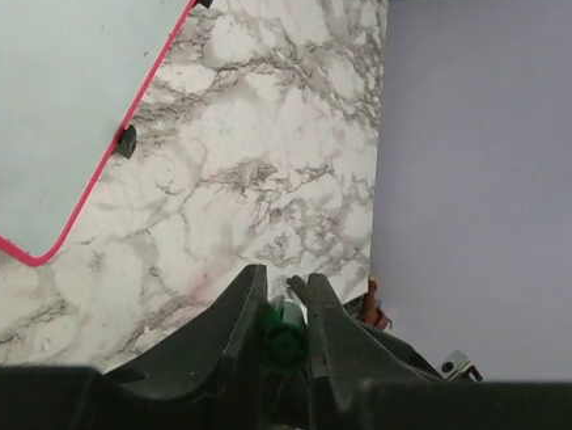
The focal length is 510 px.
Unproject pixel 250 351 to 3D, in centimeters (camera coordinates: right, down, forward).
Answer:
(-0.7, 2.7, 10.2)

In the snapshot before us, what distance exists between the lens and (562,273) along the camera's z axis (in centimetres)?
73.3

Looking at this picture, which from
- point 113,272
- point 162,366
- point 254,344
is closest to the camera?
point 162,366

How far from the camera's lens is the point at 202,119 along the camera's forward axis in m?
0.47

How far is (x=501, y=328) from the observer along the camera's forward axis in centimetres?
78.7

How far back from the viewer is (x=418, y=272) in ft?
2.80

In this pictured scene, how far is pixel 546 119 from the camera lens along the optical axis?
2.398 ft

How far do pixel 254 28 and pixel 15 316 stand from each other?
1.145 feet

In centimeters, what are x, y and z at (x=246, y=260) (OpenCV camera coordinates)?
(-4.2, 4.9, 56.0)

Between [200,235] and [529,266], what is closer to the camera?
[200,235]

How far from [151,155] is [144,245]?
75mm

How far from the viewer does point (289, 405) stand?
60.8 centimetres

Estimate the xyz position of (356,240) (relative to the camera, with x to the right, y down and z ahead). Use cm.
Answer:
(11.2, 4.0, 80.7)

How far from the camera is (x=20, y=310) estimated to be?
13.57 inches

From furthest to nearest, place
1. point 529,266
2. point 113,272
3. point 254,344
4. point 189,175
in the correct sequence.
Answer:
point 529,266 > point 189,175 > point 113,272 > point 254,344

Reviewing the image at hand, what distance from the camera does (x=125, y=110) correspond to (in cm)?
36.0

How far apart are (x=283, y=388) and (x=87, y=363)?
289 mm

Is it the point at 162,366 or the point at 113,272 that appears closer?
the point at 162,366

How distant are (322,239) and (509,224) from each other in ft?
0.98

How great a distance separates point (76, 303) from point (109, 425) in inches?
14.69

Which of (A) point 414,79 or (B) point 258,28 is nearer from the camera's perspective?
(B) point 258,28

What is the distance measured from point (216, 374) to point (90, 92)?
274 millimetres

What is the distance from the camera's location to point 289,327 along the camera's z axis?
121mm
